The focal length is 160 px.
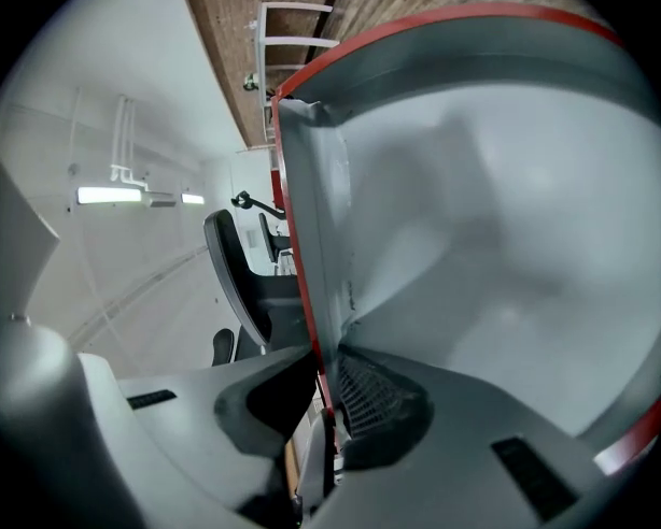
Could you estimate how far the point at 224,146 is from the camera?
345.0 cm

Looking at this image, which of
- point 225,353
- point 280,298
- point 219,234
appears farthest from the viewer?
point 225,353

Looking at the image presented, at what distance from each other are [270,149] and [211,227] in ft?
18.303

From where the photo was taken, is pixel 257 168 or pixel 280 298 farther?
pixel 257 168

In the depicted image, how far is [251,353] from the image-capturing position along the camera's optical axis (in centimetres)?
57.2

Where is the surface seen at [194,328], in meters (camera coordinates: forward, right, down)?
(3.209, -3.412, 1.601)

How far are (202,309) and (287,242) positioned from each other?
4734 millimetres

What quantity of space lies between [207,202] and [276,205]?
2.399 meters

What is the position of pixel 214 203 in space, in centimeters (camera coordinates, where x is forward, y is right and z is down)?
(449.9, -377.9, -200.9)

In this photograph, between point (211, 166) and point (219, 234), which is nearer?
point (219, 234)

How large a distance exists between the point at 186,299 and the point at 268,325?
4577mm

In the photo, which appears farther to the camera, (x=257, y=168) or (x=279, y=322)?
(x=257, y=168)

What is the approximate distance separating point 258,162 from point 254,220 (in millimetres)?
1892

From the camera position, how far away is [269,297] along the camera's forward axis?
250 millimetres

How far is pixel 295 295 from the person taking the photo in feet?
0.874

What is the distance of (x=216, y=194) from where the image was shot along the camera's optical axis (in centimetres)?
440.1

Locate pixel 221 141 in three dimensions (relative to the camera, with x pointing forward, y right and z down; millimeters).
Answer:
(3142, -2801, -3200)

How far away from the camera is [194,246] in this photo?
386.9 cm

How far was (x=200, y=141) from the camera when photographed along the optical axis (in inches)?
109.29

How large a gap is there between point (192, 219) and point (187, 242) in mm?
746

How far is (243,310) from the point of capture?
22.1cm

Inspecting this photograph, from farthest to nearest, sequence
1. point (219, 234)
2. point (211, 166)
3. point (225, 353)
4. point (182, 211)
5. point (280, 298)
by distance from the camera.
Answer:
point (211, 166) → point (182, 211) → point (225, 353) → point (280, 298) → point (219, 234)

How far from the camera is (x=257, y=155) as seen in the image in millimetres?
4221
